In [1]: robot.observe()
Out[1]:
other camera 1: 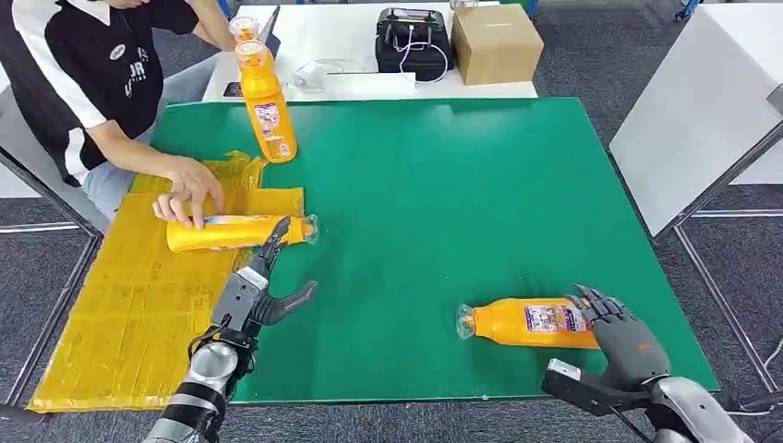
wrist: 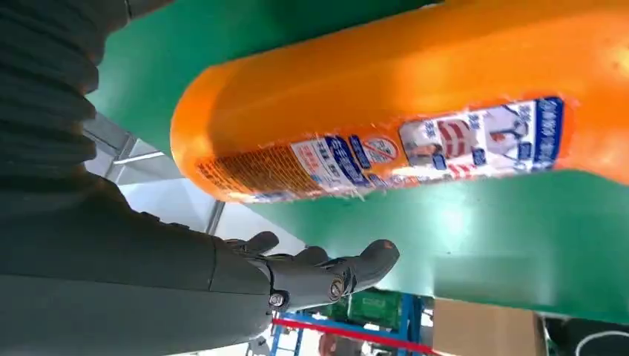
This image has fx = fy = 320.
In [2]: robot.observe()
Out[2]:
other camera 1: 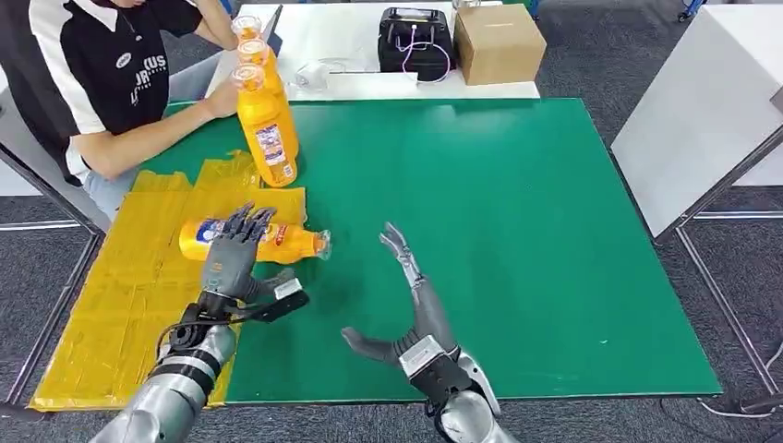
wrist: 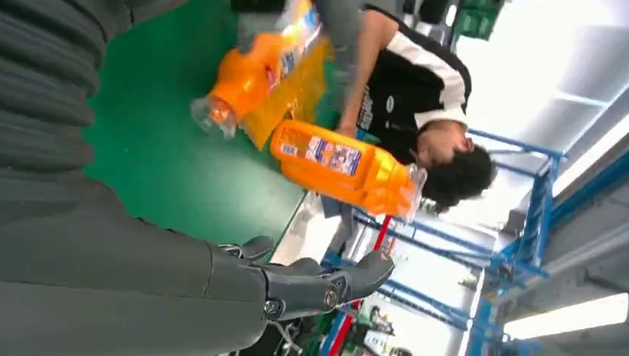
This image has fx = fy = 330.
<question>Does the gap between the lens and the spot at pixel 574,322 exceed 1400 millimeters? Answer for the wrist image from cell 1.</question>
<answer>No</answer>
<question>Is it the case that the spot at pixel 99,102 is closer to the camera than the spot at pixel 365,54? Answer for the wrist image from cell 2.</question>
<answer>Yes</answer>
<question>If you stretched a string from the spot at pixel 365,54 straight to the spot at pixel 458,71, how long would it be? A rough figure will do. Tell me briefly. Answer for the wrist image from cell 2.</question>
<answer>Somewhere around 309 millimeters.</answer>
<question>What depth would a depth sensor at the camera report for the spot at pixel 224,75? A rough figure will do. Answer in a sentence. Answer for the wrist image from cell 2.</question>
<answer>It's roughly 429 millimeters from the lens.</answer>
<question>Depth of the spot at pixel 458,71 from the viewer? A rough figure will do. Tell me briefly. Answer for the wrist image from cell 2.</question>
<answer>980 millimeters from the camera.</answer>
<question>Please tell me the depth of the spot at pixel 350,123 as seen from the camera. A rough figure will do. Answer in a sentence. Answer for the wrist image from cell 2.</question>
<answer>It's roughly 902 millimeters from the lens.</answer>
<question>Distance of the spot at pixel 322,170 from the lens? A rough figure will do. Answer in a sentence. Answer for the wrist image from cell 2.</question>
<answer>It's roughly 630 millimeters from the lens.</answer>
